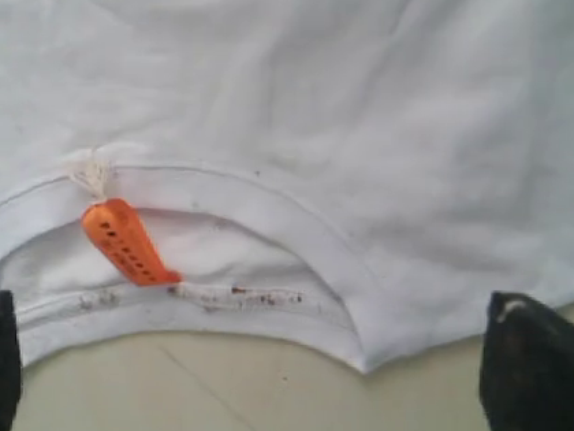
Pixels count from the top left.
Q1. How far is the fingertip position from the orange tag? Give it in cm.
A1. Approx. 13.7 centimeters

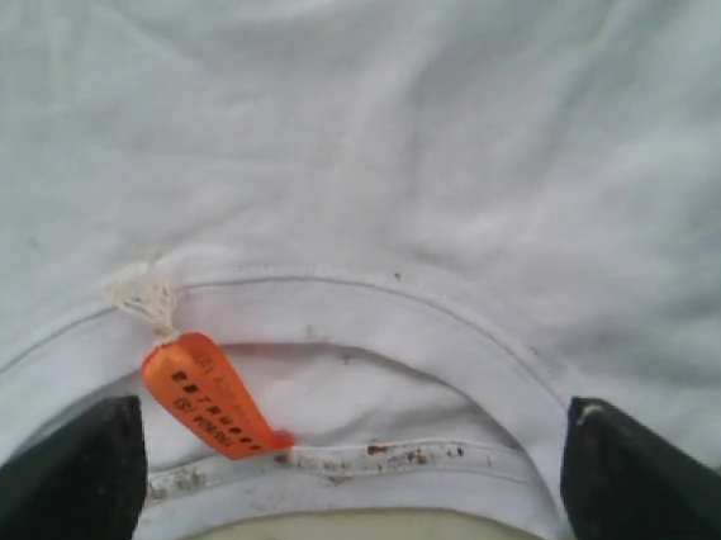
Q2. How far is the fingertip position from the orange tag? Give it in cm.
A2. Approx. 5.1 centimeters

